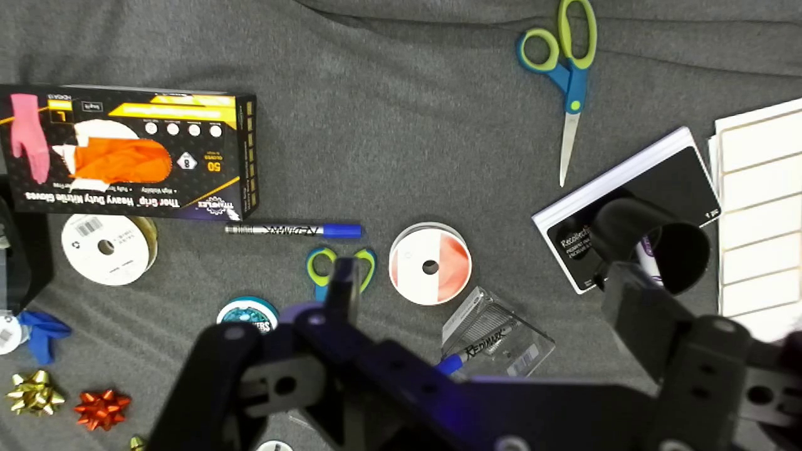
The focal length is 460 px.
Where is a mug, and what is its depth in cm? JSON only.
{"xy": [626, 228], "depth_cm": 48.6}
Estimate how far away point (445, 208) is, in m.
0.56
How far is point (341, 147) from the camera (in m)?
0.54
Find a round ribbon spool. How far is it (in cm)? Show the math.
Location: (445, 266)
Edges: (389, 263), (472, 266)
Size in pixels = sqrt((472 - 389)**2 + (266 - 263)**2) = 83 px
True size ~ 10.1 cm
Distance = focal length * true size / size in pixels = 460 * 10.1 / 83 = 56.0 cm
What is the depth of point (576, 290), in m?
0.59
